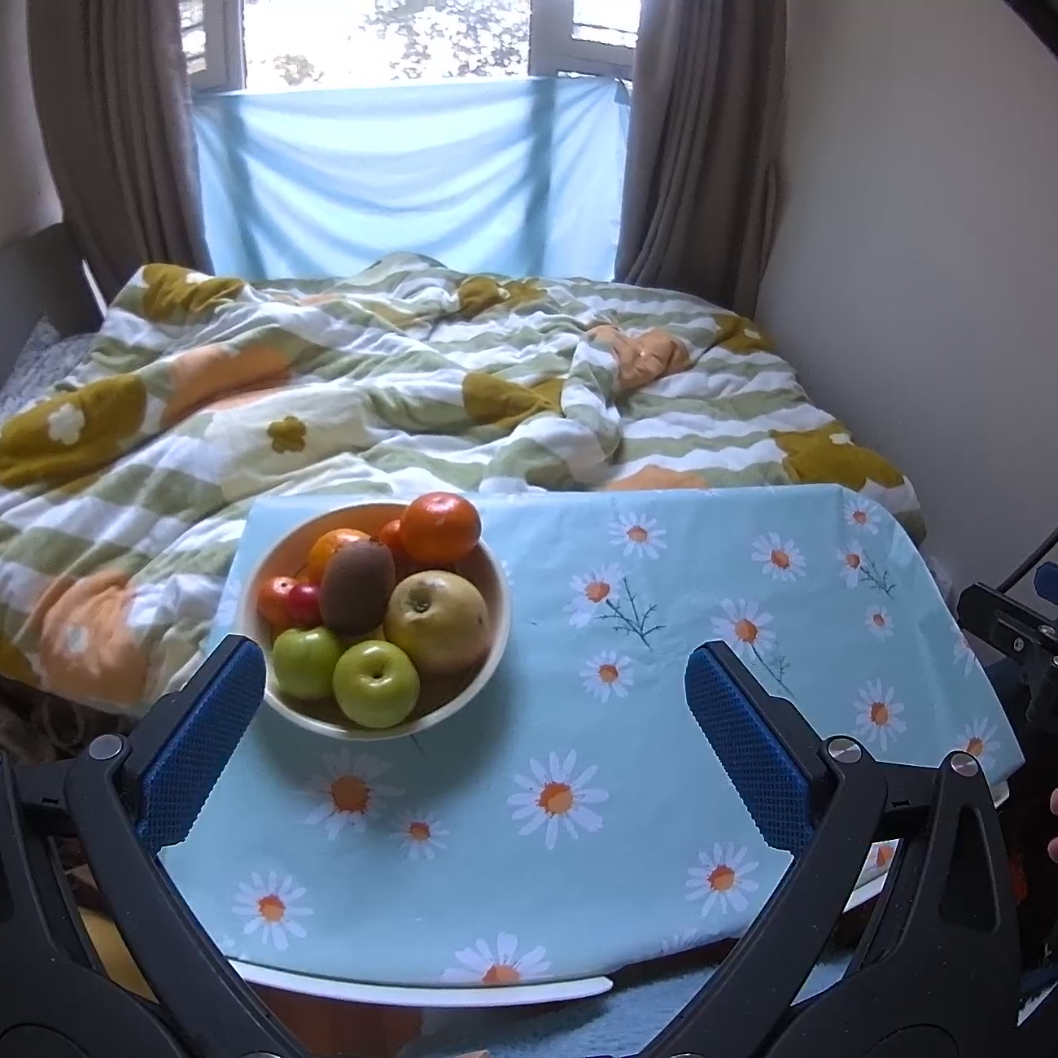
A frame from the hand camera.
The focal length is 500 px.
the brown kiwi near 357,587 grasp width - 2 inches
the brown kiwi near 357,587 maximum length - 3 inches
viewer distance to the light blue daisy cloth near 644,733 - 12 inches
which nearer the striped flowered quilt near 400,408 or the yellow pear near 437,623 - the yellow pear
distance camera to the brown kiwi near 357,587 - 12 inches
